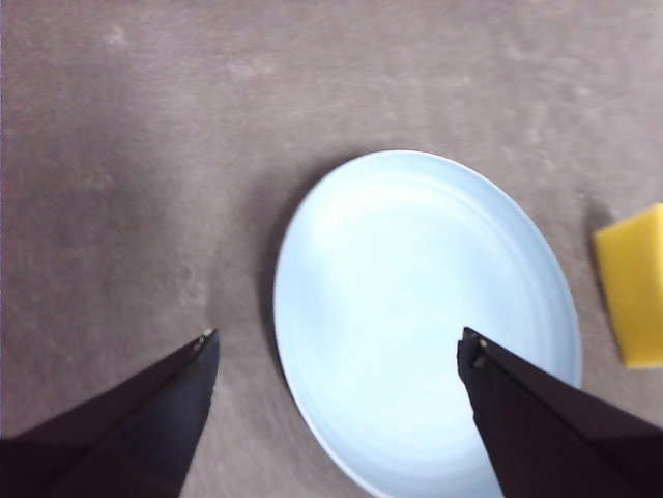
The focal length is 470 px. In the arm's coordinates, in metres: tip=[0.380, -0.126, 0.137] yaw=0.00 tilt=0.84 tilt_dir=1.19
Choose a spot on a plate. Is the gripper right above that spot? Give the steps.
Plate: at (419, 315)
Going straight down, the gripper lands at: (245, 392)
Error right in the picture ≈ 0.106 m
Error up in the picture ≈ 0.049 m
Picture right, in the arm's axes = (cos(yaw), sin(yaw)) = (cos(0.00), sin(0.00)) = (1.000, 0.000)
Picture up, in the arm's axes = (-sin(yaw), cos(yaw)) = (0.000, 1.000)
Move = error right · picture right + error up · picture up = 0.106 · (1.000, 0.000) + 0.049 · (0.000, 1.000) = (0.106, 0.049) m
Goal = tip + move = (0.380, -0.126) + (0.106, 0.049) = (0.486, -0.077) m
Length of the move = √(0.106² + 0.049²) = 0.117 m
Lined up (within 0.02 m)? 0.117 ≥ 0.02, so no
